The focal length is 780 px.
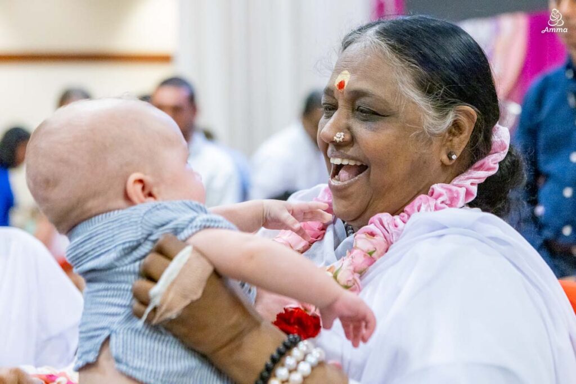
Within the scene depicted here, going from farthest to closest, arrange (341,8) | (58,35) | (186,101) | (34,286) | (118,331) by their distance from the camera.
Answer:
(58,35)
(341,8)
(186,101)
(34,286)
(118,331)

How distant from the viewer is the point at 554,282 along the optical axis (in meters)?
1.77

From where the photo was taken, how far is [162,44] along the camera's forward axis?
955cm

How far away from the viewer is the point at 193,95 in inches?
201

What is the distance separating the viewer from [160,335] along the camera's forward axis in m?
1.48

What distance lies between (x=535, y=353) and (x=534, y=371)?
4 centimetres

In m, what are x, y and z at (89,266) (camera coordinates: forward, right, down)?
(1.51, -0.38, 0.14)

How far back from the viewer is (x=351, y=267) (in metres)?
1.77

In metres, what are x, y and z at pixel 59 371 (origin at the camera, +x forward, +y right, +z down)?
(1.92, -0.56, 0.44)

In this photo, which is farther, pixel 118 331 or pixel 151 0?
pixel 151 0

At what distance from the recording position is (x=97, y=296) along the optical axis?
1524 mm

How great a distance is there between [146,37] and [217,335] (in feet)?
27.7

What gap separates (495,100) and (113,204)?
1031 millimetres

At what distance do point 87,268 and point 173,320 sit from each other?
21cm

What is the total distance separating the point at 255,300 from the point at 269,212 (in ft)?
0.74

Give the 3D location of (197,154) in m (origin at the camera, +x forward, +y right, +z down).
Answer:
(5.19, -0.60, -0.25)

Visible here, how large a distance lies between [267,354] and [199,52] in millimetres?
6115

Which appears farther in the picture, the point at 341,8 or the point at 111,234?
the point at 341,8

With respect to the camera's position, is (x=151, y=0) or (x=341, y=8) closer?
(x=341, y=8)

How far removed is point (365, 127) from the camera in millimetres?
1897

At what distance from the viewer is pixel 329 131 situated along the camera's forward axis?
1.94 meters

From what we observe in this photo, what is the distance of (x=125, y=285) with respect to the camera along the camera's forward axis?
4.89ft

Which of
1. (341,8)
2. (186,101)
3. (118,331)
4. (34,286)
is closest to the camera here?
(118,331)
